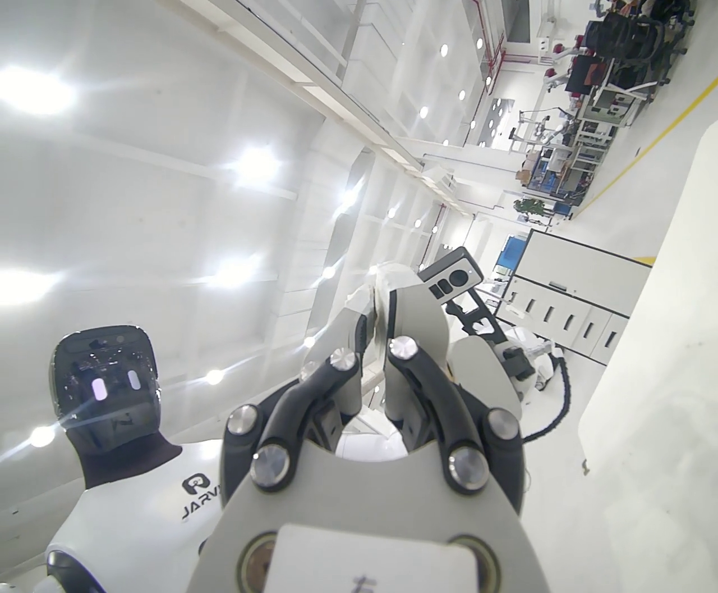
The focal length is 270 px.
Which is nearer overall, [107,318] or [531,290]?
[531,290]

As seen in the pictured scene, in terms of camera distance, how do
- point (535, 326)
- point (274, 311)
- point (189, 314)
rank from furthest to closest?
point (274, 311) → point (189, 314) → point (535, 326)

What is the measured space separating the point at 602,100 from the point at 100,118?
645.6 centimetres

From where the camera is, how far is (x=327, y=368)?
81mm

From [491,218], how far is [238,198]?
19.592ft

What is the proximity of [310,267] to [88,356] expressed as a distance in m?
4.096

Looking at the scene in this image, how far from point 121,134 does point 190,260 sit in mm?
1384

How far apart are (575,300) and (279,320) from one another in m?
3.827

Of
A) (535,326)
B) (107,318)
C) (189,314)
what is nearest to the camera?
(535,326)

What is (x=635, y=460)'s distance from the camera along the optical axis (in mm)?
317

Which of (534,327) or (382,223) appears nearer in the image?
(534,327)

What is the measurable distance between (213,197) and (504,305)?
3.313 metres

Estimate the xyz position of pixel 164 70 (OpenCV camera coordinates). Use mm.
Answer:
(-1896, -1998, 2306)

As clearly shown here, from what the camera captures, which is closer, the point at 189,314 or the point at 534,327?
the point at 534,327

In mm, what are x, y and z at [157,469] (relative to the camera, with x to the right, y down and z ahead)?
(-312, 282, 369)

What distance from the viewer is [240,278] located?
3.628 metres

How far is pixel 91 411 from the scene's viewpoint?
0.396m

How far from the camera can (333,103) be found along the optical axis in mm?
3367

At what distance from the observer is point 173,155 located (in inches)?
102.94

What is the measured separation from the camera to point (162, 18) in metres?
2.133

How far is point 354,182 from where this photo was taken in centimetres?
477.6

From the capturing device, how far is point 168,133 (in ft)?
8.252

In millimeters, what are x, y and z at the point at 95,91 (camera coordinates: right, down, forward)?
(-2301, -1624, 1999)
